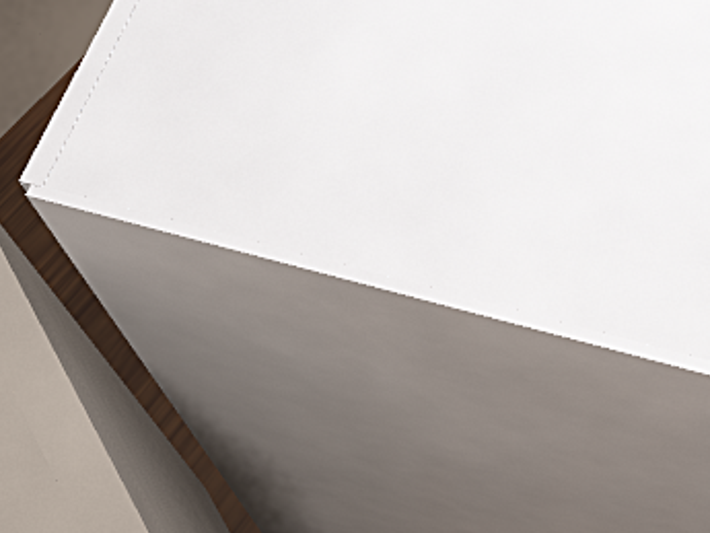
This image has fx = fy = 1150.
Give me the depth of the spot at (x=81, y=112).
Around 353 mm
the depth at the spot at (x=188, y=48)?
Around 360 mm
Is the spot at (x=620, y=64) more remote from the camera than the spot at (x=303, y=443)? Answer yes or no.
No
